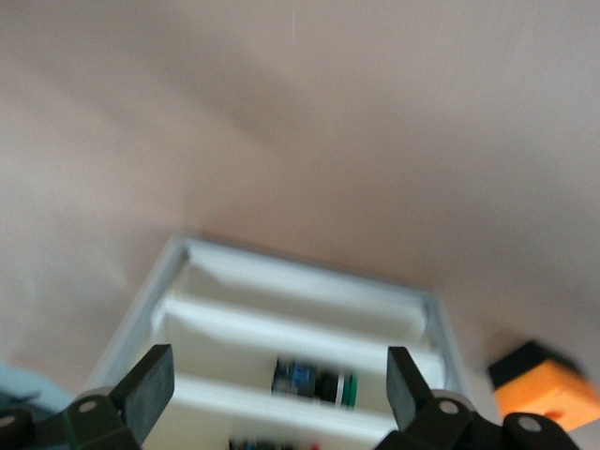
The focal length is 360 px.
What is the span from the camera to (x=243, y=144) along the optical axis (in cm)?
32.0

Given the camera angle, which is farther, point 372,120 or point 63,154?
point 63,154

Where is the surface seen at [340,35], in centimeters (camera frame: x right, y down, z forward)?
(2.7, -14.1, 26.3)

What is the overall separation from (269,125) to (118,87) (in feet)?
0.426

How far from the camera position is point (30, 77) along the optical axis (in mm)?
305

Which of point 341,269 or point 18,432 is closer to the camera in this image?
point 18,432

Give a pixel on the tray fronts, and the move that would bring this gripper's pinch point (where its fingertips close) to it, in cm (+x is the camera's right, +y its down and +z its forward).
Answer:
(282, 323), offset (-0.8, 2.1, 15.6)

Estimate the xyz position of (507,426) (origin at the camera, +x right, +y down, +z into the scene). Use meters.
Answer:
(0.055, 0.053, 0.097)

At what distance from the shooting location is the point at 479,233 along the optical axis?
1.139 feet

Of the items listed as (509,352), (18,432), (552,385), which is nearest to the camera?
(18,432)

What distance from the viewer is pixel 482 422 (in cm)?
10.5

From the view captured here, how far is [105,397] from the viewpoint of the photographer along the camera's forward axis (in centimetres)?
11.1

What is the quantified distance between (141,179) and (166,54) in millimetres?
123

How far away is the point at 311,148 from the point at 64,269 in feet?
1.120

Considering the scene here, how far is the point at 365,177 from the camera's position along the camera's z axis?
326 millimetres

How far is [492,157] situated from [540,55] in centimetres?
7.9

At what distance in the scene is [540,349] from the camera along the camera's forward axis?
413mm

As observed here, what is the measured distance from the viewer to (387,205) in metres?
0.340
